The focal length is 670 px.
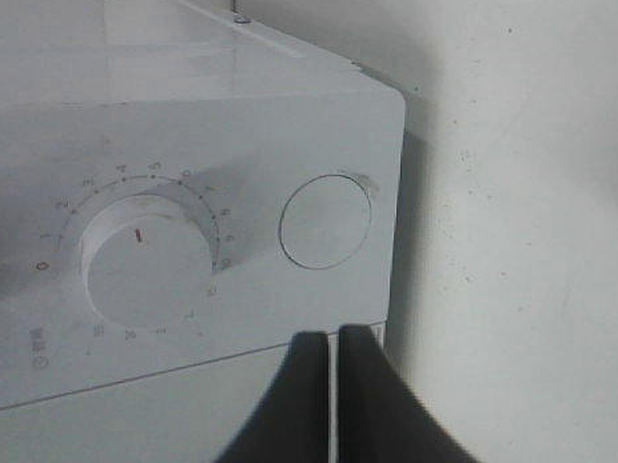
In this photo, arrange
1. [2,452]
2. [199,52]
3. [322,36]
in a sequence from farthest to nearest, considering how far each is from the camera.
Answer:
1. [322,36]
2. [199,52]
3. [2,452]

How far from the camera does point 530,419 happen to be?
0.21 m

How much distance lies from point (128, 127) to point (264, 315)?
3.22 inches

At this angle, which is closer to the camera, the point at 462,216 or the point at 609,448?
the point at 609,448

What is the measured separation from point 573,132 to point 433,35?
0.08 metres

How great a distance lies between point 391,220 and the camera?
0.24m

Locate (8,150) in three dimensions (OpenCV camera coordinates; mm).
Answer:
(-81, -22, 183)

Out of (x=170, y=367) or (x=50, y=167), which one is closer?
(x=50, y=167)

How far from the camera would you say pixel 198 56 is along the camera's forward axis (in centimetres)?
26.0

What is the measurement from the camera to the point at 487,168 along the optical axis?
217 millimetres

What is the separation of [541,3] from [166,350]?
0.16 metres

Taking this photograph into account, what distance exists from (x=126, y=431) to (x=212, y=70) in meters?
0.13

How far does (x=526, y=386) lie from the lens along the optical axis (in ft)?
0.68

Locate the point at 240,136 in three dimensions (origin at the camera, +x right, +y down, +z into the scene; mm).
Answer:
(-21, -30, 208)

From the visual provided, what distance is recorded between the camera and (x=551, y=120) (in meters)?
0.19

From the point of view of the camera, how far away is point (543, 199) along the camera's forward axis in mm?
194

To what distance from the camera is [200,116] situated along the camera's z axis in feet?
0.66

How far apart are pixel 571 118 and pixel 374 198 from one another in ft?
0.25

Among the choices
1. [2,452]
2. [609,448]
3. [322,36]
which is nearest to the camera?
[609,448]

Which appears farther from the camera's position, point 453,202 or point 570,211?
point 453,202

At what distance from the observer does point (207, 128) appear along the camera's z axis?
0.20m

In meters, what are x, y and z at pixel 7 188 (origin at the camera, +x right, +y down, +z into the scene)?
(-0.083, -0.012, 0.185)

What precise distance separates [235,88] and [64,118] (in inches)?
2.16
